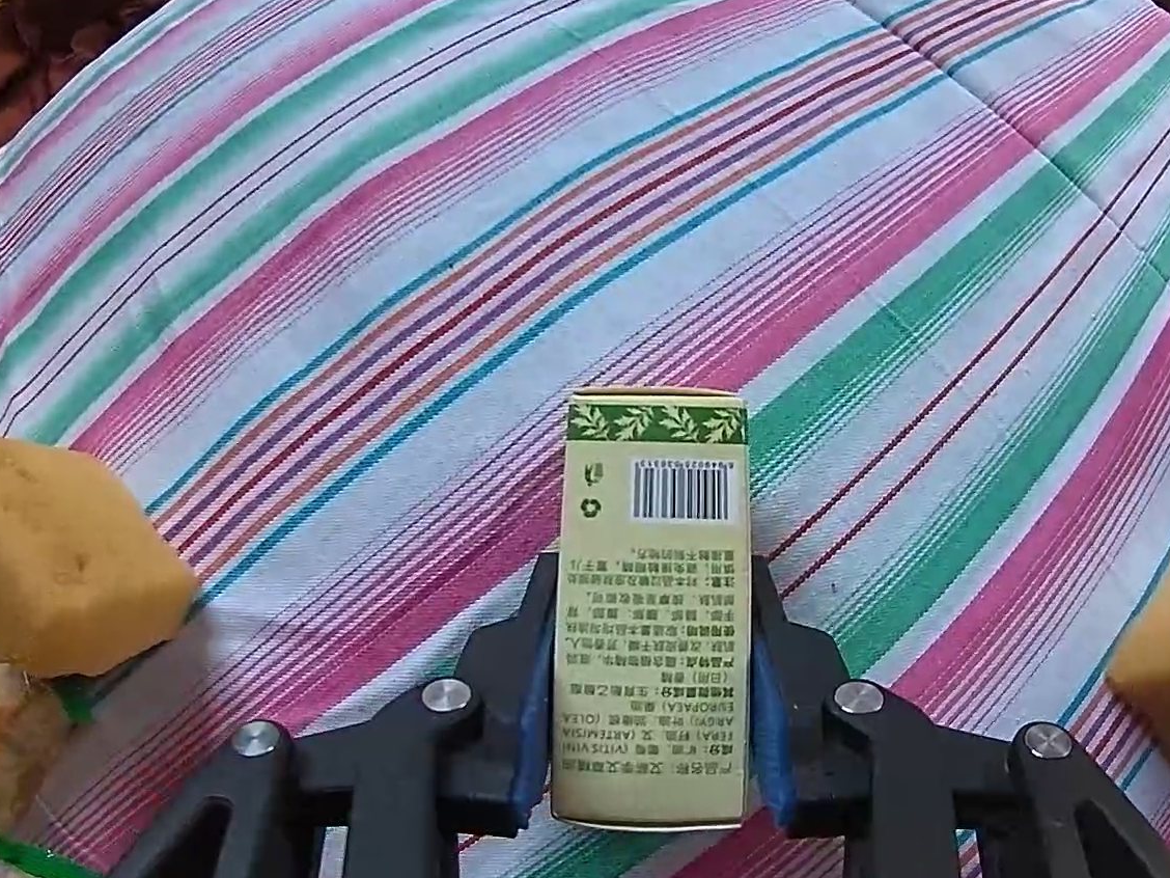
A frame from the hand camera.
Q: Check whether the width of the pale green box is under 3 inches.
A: Yep
